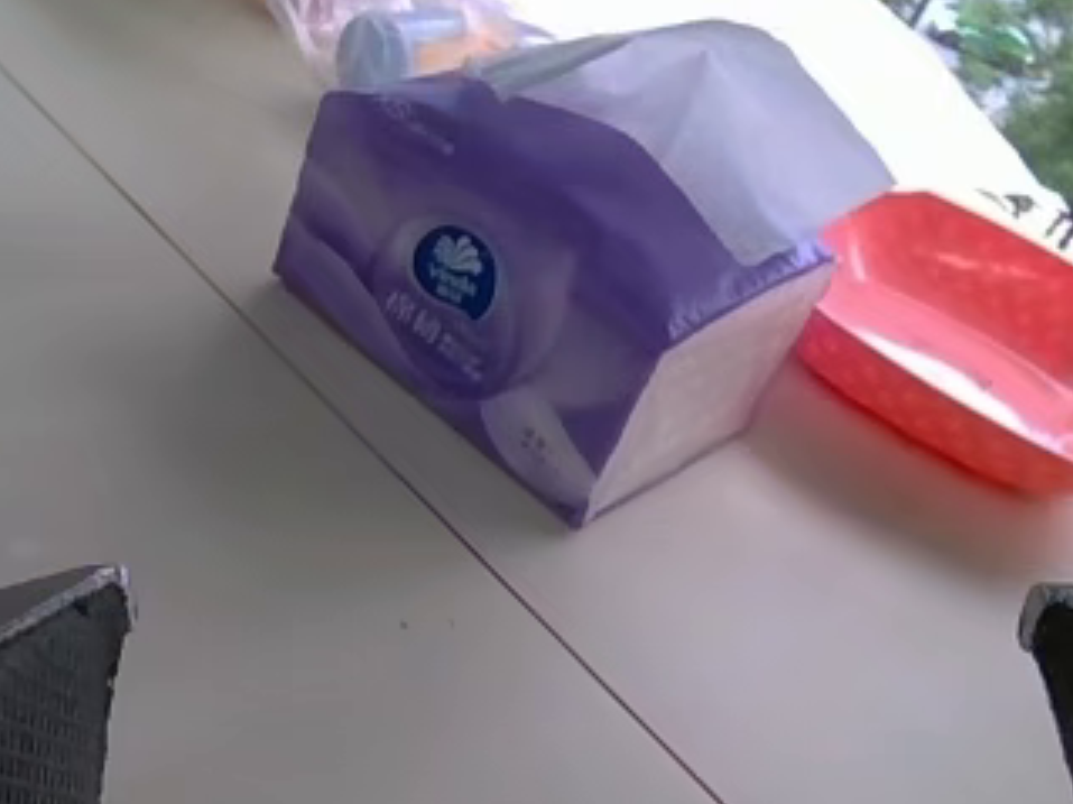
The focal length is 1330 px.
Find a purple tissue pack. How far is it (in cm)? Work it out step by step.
Position in the image: (553, 260)
Edge pixels: (420, 397), (730, 21)
Apparent size = √((730 - 420)² + (397 - 21)²) = 487 px
Actual size ≈ 12.7 cm
Distance from the camera = focal length × actual size / apparent size = 1330 × 12.7 / 487 = 34.7 cm
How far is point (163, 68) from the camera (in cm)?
47.5
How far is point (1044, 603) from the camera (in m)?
0.099
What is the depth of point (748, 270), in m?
0.336
